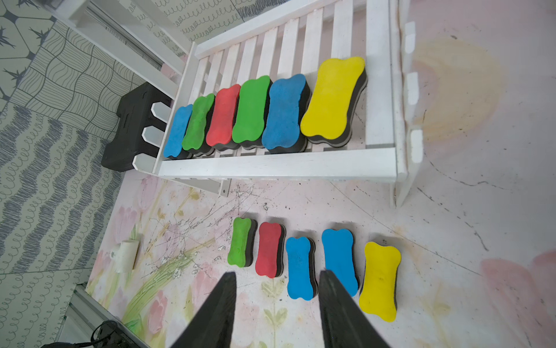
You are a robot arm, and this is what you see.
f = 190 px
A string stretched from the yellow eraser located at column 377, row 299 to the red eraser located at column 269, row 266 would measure 13.9cm.
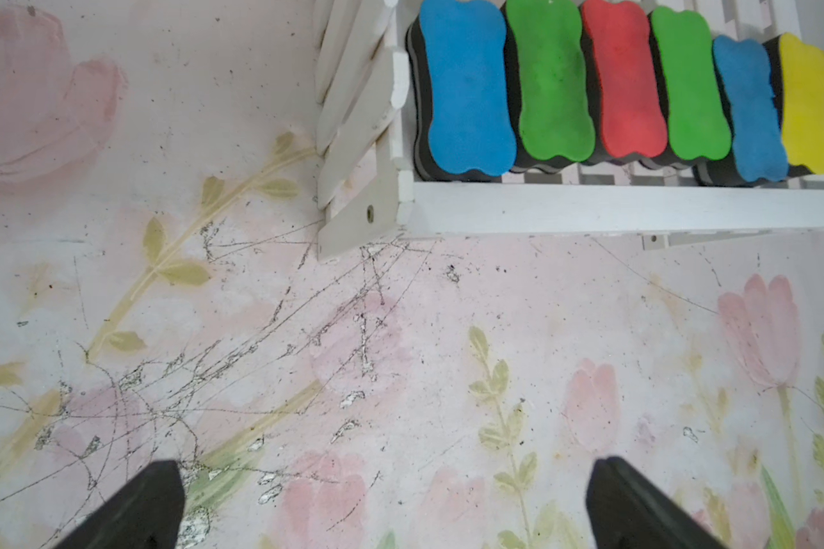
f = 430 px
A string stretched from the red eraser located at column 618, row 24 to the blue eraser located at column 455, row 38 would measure 8.4cm.
